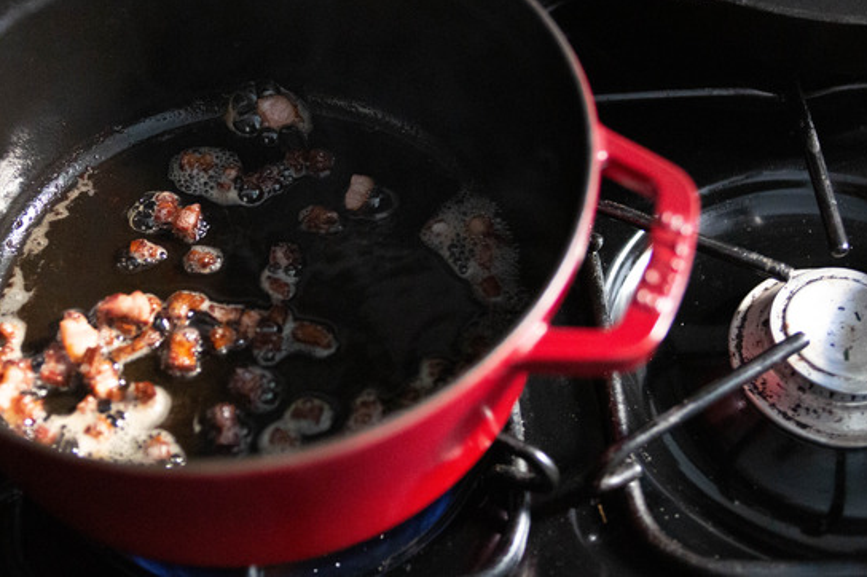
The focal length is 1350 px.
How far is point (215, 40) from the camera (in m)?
0.57
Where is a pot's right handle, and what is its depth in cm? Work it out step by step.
Position in the image: (651, 286)
Opposite edges: (593, 375), (673, 164)
Apparent span = sqrt((673 - 593)**2 + (375 - 164)**2) = 226 px
Actual span ~ 6.7 cm
Distance = focal length * actual span / apparent span = 1350 * 6.7 / 226 = 40.0 cm
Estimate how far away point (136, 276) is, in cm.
53.0
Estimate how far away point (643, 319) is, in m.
0.40
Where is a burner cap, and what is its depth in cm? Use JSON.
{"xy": [834, 354], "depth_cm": 48.0}
